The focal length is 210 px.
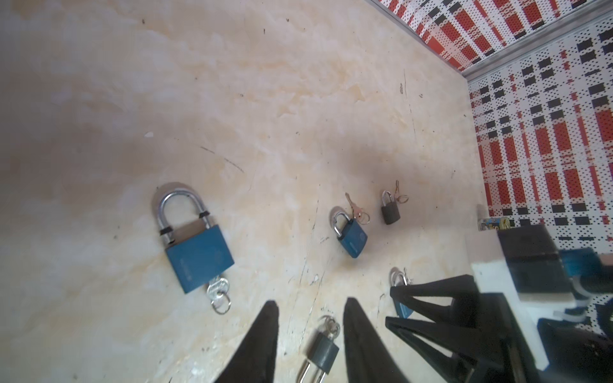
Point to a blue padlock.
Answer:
(195,255)

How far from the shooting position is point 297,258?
0.836 ft

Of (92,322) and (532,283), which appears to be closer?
(532,283)

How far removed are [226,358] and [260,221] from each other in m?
0.121

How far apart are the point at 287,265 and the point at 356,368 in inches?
7.13

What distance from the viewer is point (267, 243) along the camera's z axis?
0.237 m

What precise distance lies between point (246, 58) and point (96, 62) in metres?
0.135

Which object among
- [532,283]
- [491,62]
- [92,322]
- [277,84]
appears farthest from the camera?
[491,62]

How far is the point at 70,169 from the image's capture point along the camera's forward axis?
16.0 centimetres

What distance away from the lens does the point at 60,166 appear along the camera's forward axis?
0.158 m

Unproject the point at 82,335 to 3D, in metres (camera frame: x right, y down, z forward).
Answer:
(-0.161, 0.096, 0.152)

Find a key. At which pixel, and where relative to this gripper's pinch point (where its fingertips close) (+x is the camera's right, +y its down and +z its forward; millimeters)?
(217,291), offset (-87, 39, 109)

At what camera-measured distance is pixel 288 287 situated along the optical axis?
0.243 metres

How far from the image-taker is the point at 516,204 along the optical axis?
2.043ft

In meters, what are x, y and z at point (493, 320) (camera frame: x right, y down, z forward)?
(0.147, 0.099, 0.174)

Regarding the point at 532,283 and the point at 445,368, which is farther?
the point at 445,368

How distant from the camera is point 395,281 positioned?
338mm

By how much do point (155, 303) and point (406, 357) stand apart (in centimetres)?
35.5

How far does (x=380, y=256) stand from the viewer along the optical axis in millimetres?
335
